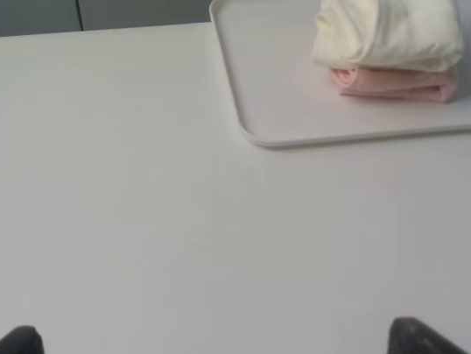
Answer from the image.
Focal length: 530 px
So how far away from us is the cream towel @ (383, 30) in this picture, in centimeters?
Approximately 51.5cm
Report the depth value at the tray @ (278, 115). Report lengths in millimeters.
Approximately 551mm
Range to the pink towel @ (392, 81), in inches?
Approximately 21.6in
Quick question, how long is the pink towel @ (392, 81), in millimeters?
Approximately 123mm
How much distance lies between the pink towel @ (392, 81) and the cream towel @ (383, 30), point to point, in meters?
Approximately 0.057m
